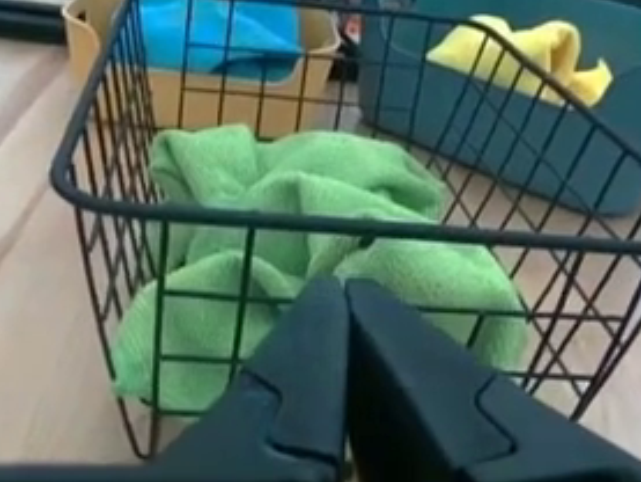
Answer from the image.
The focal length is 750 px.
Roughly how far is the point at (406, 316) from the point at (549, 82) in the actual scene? approx. 0.318 meters
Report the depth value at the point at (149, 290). approx. 0.268 meters
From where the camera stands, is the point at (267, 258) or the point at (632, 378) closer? the point at (267, 258)
